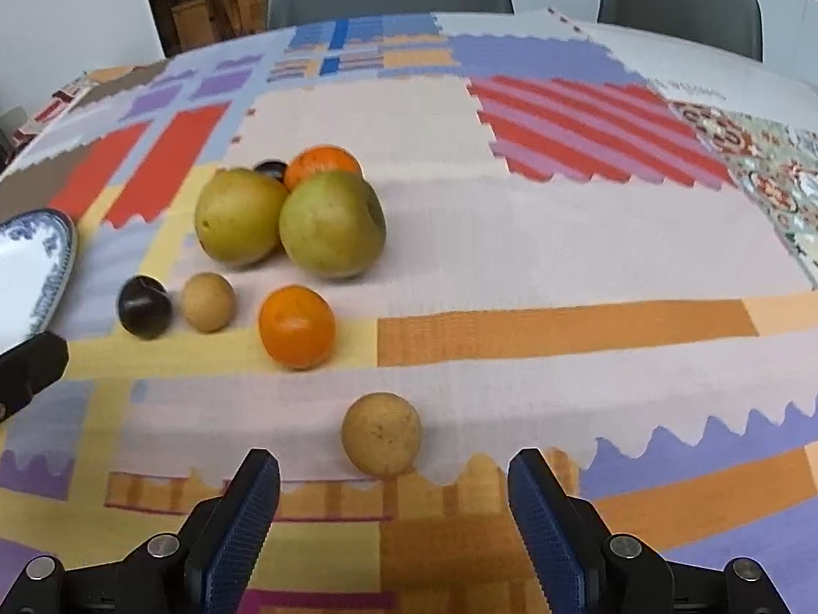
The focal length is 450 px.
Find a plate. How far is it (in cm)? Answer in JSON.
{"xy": [18, 269], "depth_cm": 24.4}
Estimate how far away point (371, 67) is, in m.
0.384
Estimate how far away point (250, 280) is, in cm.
21.8
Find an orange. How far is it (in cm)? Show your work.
Position in the image: (295, 322)
Edges: (296, 286), (296, 369)
Size in the image = 369 - 286 = 83 px
Real size ~ 3.3 cm
Depth = focal length * real size / size in the image = 450 * 3.3 / 83 = 17.9 cm
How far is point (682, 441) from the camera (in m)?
0.152
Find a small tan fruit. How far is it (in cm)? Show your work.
Position in the image: (380, 427)
Edges: (381, 393), (381, 478)
Size in the image = 478 - 393 = 85 px
Real size ~ 2.9 cm
Depth = focal length * real size / size in the image = 450 * 2.9 / 85 = 15.4 cm
